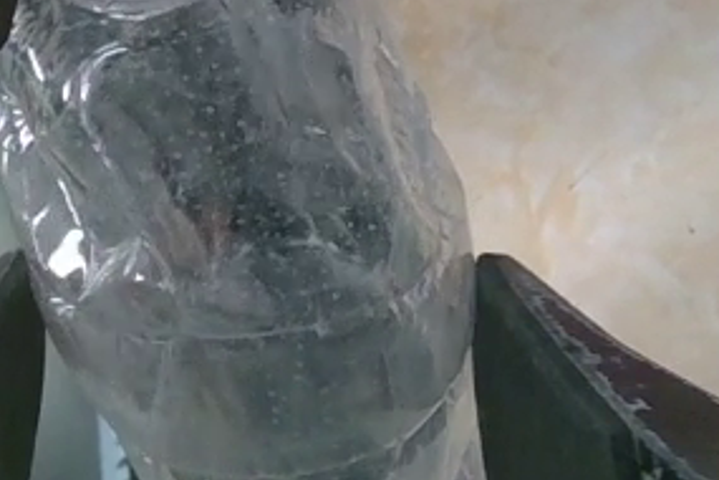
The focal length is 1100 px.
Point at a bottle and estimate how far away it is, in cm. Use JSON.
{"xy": [228, 178], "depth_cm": 11.1}
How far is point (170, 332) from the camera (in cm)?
11.7
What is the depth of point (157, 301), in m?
0.116
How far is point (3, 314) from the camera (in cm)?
12.0
